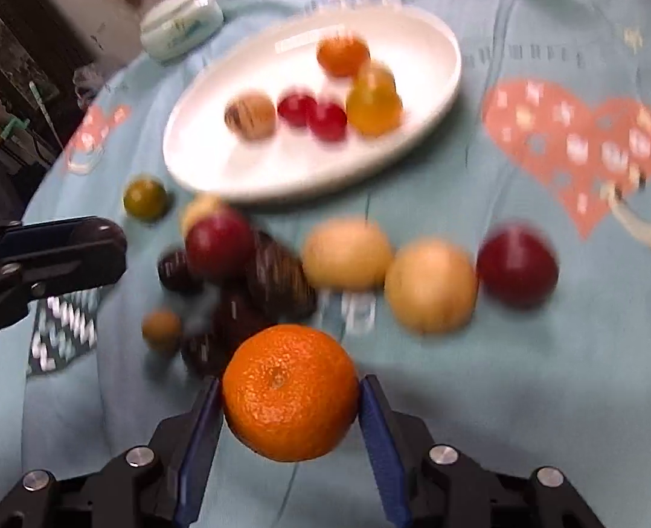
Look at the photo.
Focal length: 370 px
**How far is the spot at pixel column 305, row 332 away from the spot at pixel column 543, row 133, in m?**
0.212 metres

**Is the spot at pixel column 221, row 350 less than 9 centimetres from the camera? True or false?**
False

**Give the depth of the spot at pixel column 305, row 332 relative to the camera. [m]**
0.117 metres

